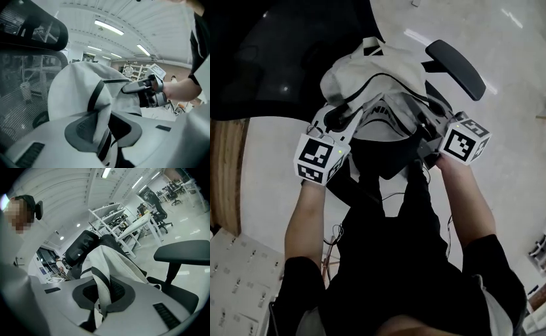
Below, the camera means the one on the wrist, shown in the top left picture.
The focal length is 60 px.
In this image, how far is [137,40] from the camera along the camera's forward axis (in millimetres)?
2222

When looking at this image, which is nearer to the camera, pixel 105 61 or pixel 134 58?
pixel 134 58

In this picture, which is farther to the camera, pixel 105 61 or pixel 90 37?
pixel 105 61

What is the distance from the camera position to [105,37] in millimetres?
2853

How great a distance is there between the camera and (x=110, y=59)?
5040 millimetres

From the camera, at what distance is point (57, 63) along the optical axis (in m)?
0.23

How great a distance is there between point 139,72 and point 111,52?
300.1 centimetres

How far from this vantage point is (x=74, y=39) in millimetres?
3331

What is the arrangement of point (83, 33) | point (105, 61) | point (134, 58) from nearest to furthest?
point (83, 33)
point (134, 58)
point (105, 61)

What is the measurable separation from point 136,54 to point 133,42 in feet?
5.15

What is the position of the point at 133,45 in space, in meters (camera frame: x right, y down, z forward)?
(1.806, -2.386, 2.863)

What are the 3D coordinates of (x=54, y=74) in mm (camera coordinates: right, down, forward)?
(-255, -49, 220)

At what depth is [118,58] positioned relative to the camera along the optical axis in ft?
16.64

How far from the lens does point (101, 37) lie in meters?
2.89

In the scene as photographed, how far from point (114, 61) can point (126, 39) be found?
2.76m

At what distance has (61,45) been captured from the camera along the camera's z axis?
19.5cm

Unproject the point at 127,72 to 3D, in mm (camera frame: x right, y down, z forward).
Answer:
(1240, -664, 2977)

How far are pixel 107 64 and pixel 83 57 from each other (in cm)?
243.1

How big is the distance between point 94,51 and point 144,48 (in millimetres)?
4110

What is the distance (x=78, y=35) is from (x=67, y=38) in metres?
4.19

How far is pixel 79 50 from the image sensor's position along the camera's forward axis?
15.605 feet

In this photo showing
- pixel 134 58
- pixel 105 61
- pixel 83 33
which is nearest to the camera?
pixel 83 33
